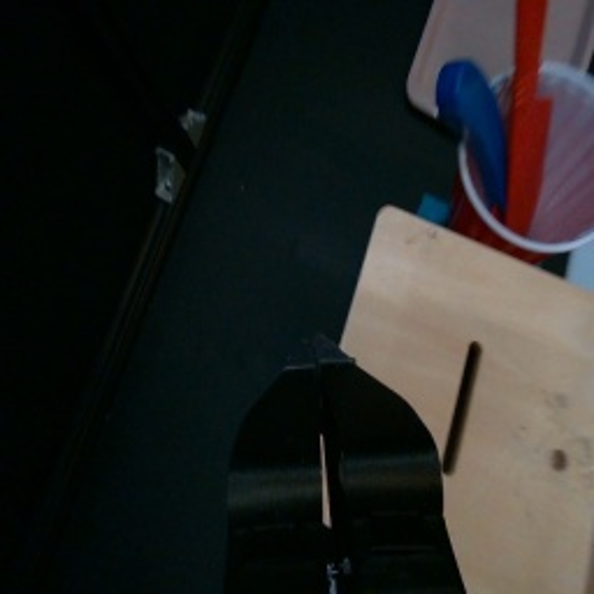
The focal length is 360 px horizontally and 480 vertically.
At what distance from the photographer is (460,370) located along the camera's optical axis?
8.87 inches

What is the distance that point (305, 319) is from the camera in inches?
15.55

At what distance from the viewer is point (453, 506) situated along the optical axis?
8.24 inches

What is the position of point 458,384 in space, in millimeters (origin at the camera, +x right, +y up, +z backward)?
(100, -40, -223)

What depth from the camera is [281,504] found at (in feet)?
0.22

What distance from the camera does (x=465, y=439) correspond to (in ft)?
0.71

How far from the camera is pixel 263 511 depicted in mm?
68

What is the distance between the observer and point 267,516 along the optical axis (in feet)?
0.22

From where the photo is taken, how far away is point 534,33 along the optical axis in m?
0.20

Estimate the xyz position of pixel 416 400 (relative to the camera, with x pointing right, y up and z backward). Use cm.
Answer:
(7.4, -4.7, -22.4)

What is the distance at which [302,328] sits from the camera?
39.3cm

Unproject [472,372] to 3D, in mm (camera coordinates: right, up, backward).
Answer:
(109, -35, -225)
